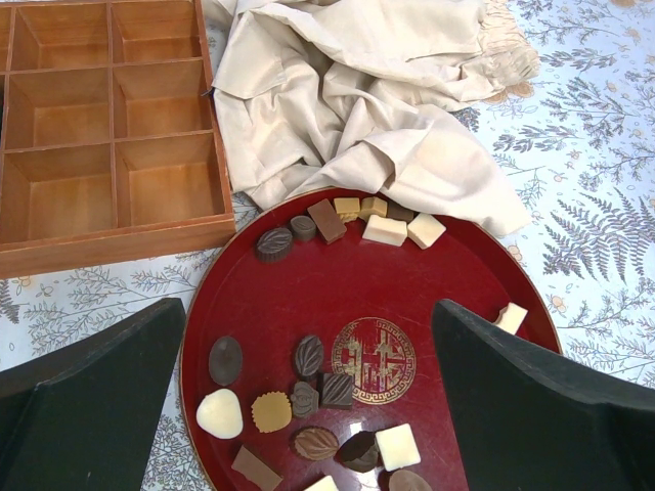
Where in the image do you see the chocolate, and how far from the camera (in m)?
(397, 445), 0.316 m

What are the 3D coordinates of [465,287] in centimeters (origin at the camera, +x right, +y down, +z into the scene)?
(12.1, 3.8, 39.3)

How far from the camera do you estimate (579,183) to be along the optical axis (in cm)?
46.7

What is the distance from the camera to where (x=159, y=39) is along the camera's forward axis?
1.528 feet

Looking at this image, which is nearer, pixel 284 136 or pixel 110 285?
pixel 110 285

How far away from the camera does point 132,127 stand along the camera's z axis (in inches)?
16.39

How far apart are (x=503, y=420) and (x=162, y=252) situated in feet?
1.06

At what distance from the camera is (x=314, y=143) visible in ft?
1.34

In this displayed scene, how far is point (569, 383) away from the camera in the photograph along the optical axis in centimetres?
7.9

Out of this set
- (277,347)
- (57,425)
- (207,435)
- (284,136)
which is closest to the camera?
(57,425)

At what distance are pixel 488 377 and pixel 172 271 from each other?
313 mm

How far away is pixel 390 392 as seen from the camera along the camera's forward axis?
34.7cm

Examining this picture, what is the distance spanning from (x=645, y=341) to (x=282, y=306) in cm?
33.0

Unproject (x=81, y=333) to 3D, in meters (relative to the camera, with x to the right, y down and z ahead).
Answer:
(-0.193, 0.069, 0.336)

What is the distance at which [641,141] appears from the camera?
50.6cm

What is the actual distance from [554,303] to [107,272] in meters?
0.39

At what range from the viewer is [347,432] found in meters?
0.33

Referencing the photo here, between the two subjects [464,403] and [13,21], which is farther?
[13,21]
